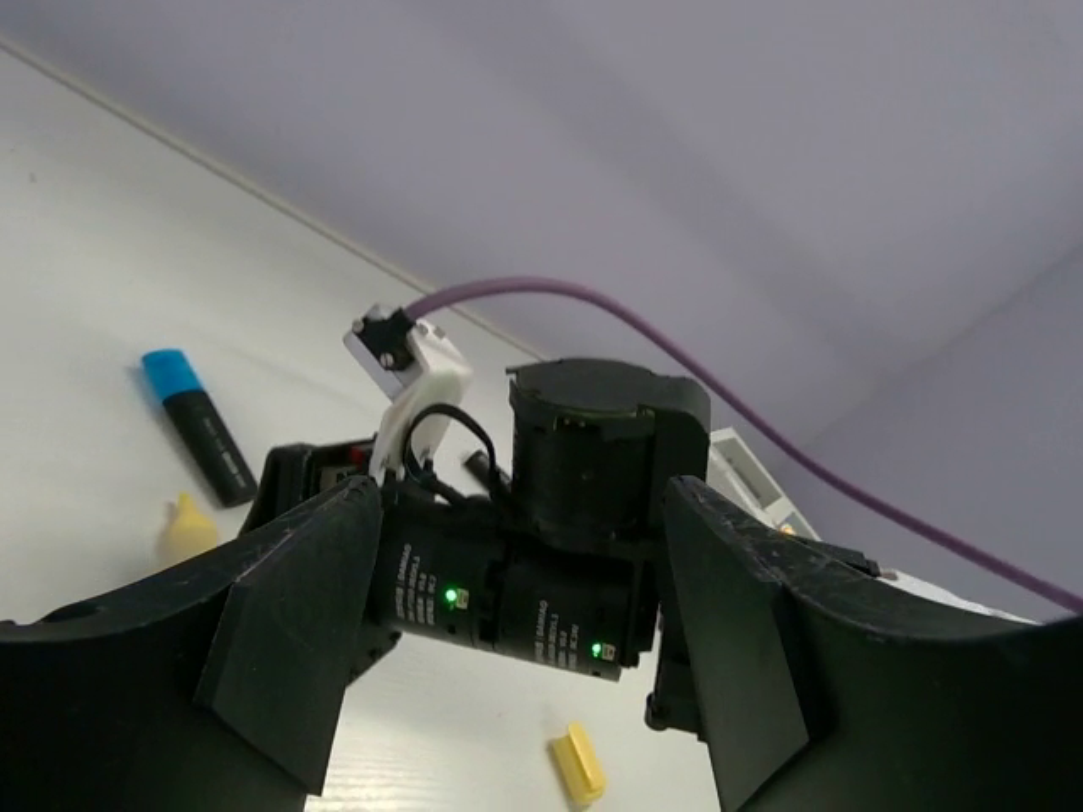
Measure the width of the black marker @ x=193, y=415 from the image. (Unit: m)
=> 0.022 metres
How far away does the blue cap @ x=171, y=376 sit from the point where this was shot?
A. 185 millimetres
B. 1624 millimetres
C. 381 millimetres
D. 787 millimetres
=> C. 381 millimetres
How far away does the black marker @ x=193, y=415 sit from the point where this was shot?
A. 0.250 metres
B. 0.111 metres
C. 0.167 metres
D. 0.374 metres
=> D. 0.374 metres
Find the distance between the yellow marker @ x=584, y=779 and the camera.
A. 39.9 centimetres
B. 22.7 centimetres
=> A. 39.9 centimetres
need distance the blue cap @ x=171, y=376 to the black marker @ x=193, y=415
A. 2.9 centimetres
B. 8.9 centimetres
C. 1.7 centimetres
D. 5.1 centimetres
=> A. 2.9 centimetres
